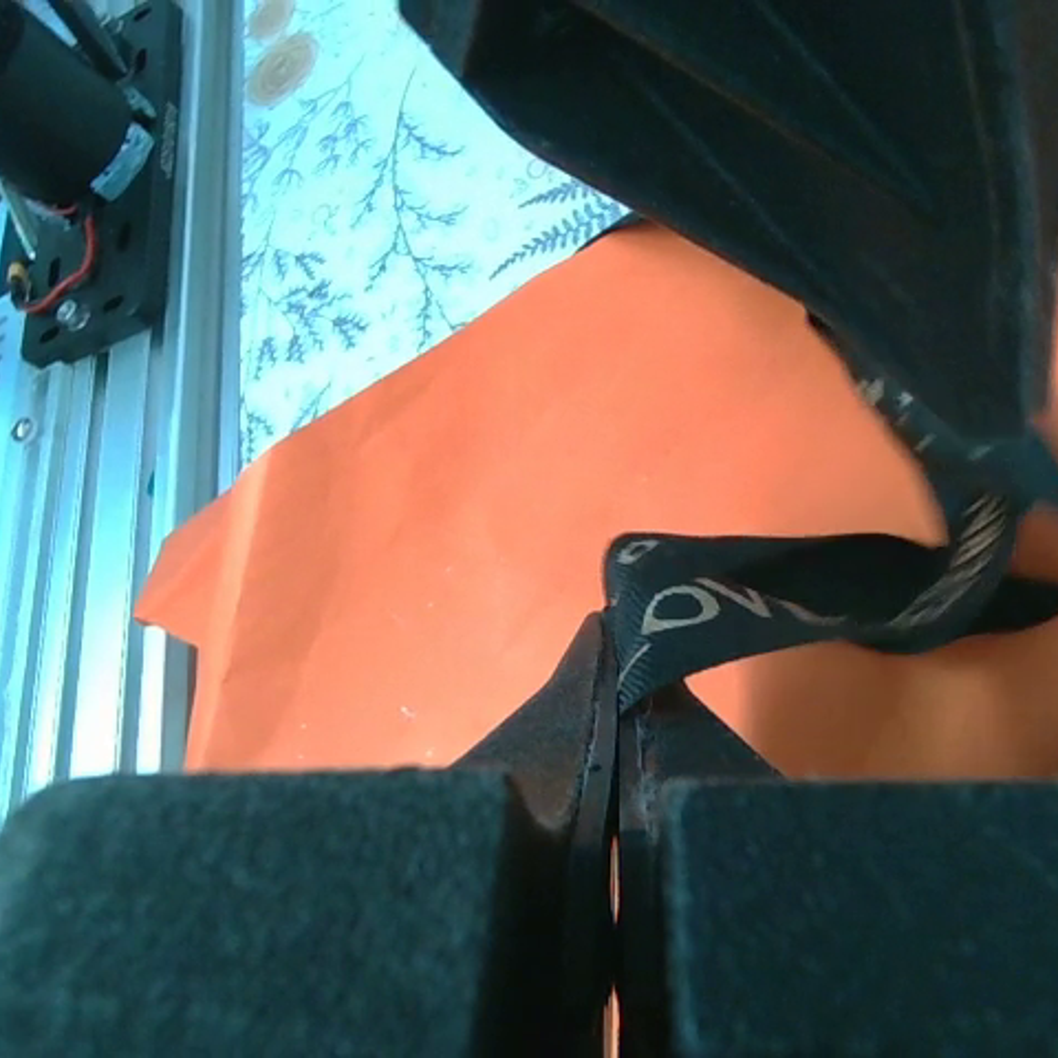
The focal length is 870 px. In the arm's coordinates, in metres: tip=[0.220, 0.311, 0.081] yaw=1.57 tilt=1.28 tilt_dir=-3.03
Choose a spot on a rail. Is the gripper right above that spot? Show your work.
Rail: pixel (54, 552)
Where the gripper would land: (687, 681)
Error right in the picture ≈ -0.261 m
Error up in the picture ≈ 0.077 m
Picture right, in the arm's axes = (cos(yaw), sin(yaw)) = (cos(1.57), sin(1.57)) = (0.001, 1.000)
Picture up, in the arm's axes = (-sin(yaw), cos(yaw)) = (-1.000, 0.001)
Move = error right * picture right + error up * picture up = -0.261 * (0.001, 1.000) + 0.077 * (-1.000, 0.001) = (-0.077, -0.261) m
Goal = tip + move = (0.220, 0.311) + (-0.077, -0.261) = (0.143, 0.050) m
Distance to move = sqrt((-0.077)^2 + (-0.261)^2) = 0.272 m
Lined up (within 0.02 m)? 0.272 >= 0.02, so no
